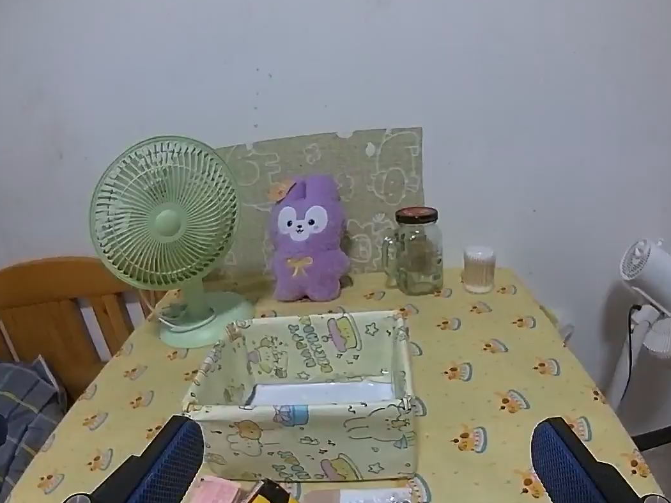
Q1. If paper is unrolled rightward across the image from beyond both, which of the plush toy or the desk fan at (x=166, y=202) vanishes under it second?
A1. the plush toy

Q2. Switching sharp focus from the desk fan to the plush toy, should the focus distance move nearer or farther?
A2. farther

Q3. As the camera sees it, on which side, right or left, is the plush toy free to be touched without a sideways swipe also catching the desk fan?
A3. right

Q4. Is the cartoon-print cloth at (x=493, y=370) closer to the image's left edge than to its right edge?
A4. no

